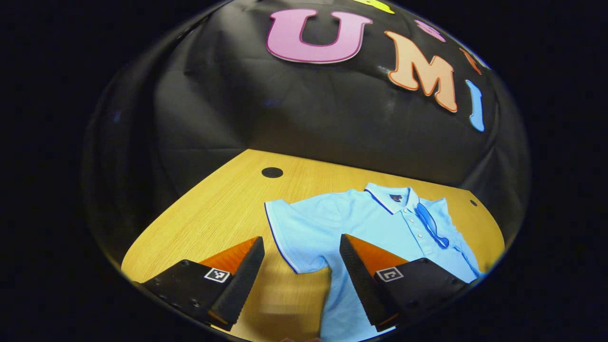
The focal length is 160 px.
(1) What is the depth value of pixel (x=342, y=146)?
Solution: 0.441 m.
(2) How far off is pixel (x=410, y=172) from whoever took this picture?
Solution: 0.456 m.
(3) How far away does pixel (x=320, y=135) sit from the point where this was shot?
Solution: 0.430 m.
(4) I'm trying to figure out how much farther back pixel (x=258, y=180) is than pixel (x=375, y=239). Any idea?
Solution: 0.130 m.
(5) depth of pixel (x=401, y=120)
Solution: 0.365 m.
